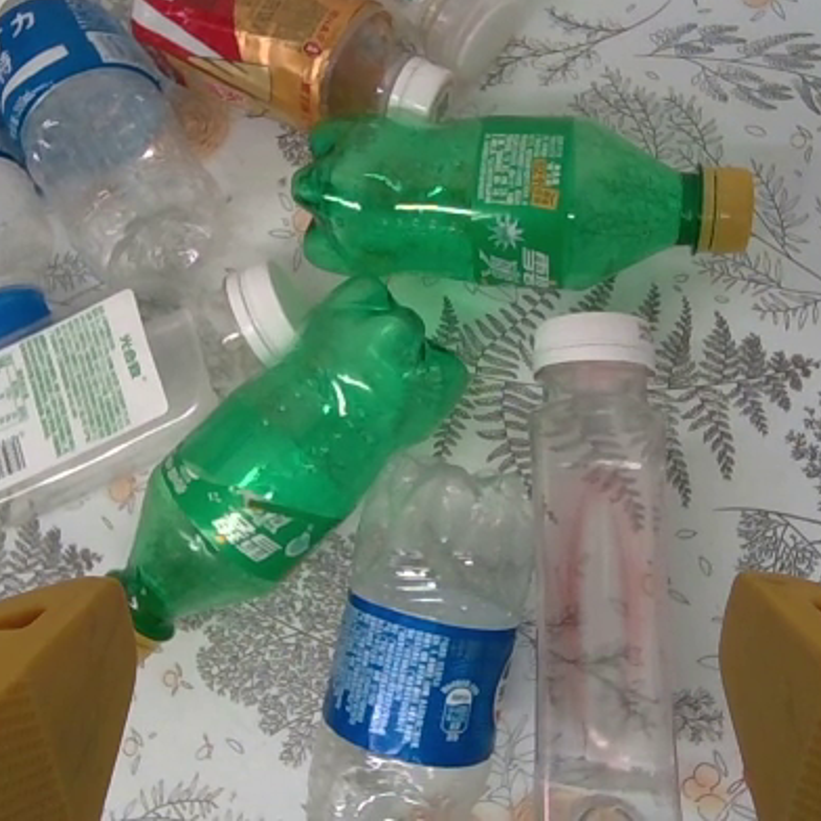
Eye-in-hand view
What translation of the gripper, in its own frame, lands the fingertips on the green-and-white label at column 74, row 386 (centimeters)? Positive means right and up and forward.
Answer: -13.2, -8.9, 19.7
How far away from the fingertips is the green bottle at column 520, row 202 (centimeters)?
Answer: 19.7
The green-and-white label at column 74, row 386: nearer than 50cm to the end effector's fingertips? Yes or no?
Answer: Yes.
